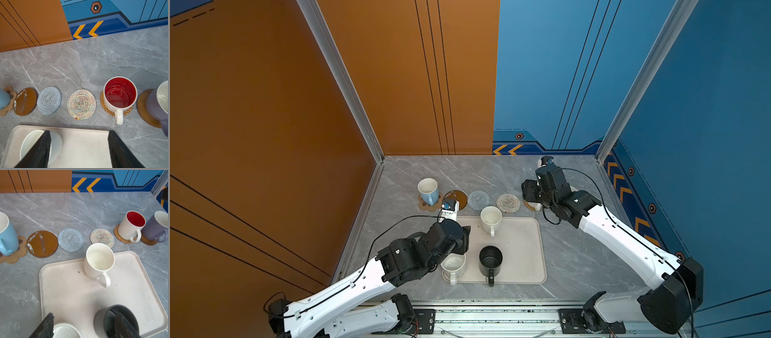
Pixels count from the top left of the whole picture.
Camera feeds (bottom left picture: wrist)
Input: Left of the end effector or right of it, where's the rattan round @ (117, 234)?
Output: Hmm, right.
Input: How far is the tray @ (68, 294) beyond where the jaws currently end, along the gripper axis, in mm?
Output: Around 186 mm to go.
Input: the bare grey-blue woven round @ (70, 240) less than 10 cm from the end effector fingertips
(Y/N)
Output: N
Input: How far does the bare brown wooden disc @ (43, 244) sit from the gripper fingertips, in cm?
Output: I estimate 34.0 cm.
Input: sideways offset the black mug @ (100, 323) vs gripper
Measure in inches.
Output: 1.5 in right.
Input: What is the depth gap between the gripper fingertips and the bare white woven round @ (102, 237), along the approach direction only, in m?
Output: 0.377 m or so.
